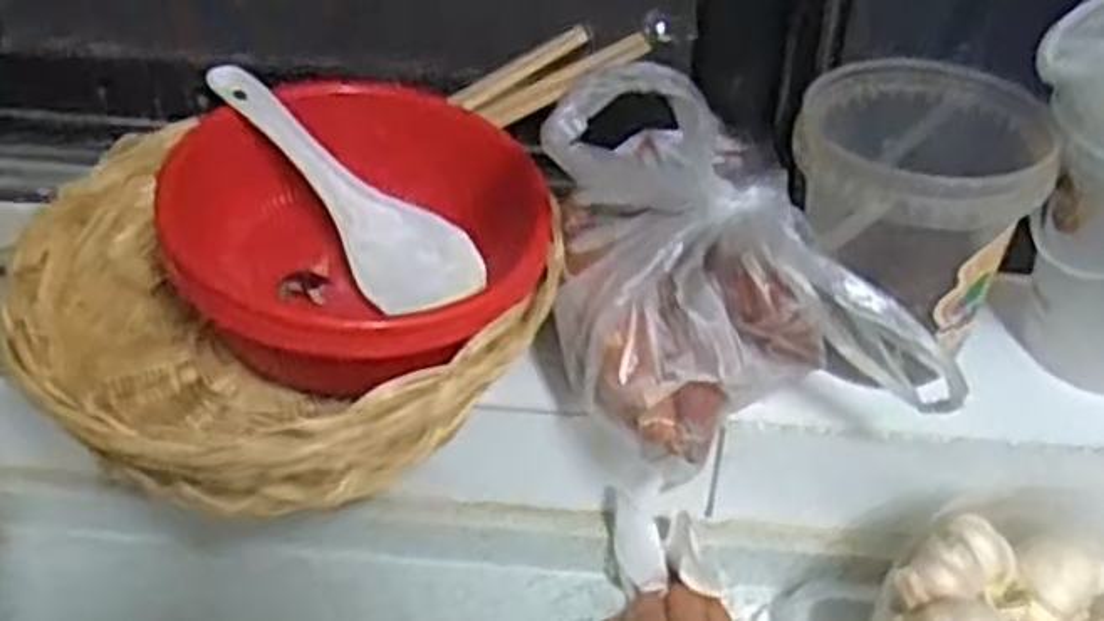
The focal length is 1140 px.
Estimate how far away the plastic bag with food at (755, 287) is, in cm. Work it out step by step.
Opposite edges: (626, 63), (938, 410)
Real size ~ 21.8 cm
Size in pixels = sqrt((938 - 626)**2 + (410 - 63)**2) = 467 px
Depth = focal length * real size / size in pixels = 1140 * 21.8 / 467 = 53.2 cm
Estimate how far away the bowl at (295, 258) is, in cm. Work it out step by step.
Opposite edges: (156, 233), (554, 235)
Real size ~ 19.8 cm
Size in pixels = sqrt((554 - 156)**2 + (235 - 233)**2) = 398 px
Depth = focal length * real size / size in pixels = 1140 * 19.8 / 398 = 56.7 cm
